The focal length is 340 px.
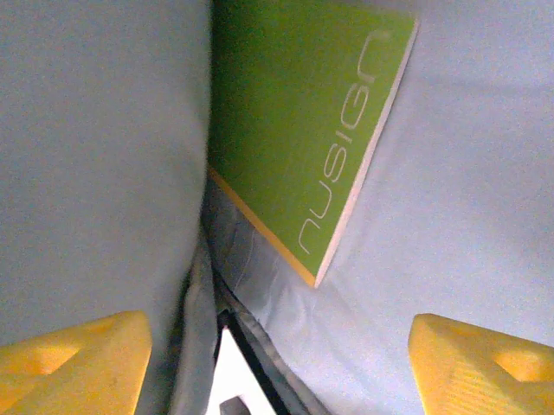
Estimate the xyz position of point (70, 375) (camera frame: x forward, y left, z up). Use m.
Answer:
(0.061, 0.037, -0.030)

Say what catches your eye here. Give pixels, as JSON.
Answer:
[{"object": "green notebook", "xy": [304, 129]}]

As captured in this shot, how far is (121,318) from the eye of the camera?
8.4 centimetres

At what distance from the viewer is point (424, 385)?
0.281 ft

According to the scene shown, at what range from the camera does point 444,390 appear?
76mm

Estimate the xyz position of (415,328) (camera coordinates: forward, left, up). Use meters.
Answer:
(0.091, -0.038, -0.033)

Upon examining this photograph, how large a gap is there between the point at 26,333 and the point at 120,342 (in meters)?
0.088

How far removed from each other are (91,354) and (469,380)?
2.97 inches

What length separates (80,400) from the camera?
6.3 cm

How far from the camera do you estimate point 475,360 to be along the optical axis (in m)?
0.066

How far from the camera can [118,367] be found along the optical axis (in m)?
0.077

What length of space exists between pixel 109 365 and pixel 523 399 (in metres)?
0.078

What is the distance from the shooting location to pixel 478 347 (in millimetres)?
71

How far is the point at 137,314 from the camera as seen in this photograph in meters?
0.087
